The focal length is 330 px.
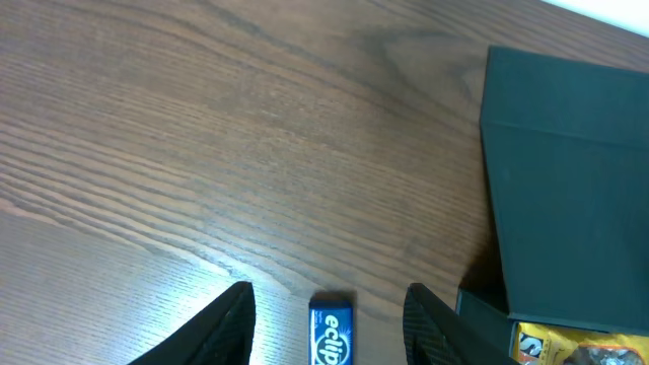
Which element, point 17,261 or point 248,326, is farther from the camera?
point 17,261

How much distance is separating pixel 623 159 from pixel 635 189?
0.032 metres

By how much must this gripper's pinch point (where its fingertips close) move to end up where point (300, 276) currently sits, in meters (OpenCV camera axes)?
(-0.024, 0.054, 0.215)

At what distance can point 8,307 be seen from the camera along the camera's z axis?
296 mm

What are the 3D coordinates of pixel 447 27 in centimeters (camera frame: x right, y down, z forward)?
(12.1, -15.6, 32.9)

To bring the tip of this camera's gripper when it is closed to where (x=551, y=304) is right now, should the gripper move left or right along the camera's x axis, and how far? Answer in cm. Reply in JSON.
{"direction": "right", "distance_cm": 16.7}

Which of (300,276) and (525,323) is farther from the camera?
(300,276)

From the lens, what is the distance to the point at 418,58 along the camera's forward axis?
32.6 cm

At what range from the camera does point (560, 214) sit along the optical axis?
0.282 metres

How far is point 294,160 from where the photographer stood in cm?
31.5

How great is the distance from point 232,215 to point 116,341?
0.156m

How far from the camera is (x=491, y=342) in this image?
0.880 ft

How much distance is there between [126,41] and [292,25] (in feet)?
0.521

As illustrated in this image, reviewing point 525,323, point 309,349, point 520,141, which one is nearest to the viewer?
point 525,323

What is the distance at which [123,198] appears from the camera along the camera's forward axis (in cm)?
30.4

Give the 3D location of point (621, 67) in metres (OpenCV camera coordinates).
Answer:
(0.304, -0.120, 0.338)

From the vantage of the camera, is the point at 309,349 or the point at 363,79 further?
the point at 363,79

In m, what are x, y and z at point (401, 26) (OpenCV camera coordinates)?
(0.073, -0.155, 0.326)

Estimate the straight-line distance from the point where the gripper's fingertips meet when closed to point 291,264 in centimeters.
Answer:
22.2

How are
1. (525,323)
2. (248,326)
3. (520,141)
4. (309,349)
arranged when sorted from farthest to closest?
(520,141), (309,349), (525,323), (248,326)

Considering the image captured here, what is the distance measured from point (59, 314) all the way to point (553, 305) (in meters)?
0.418

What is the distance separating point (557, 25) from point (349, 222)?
0.967 ft

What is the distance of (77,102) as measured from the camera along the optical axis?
305 millimetres

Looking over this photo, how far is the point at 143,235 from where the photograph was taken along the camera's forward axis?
304 mm

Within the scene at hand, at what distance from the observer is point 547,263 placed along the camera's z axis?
0.258 meters

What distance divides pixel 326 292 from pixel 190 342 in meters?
0.263

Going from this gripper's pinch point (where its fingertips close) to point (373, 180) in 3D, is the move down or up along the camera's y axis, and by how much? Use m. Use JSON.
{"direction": "up", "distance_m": 0.035}
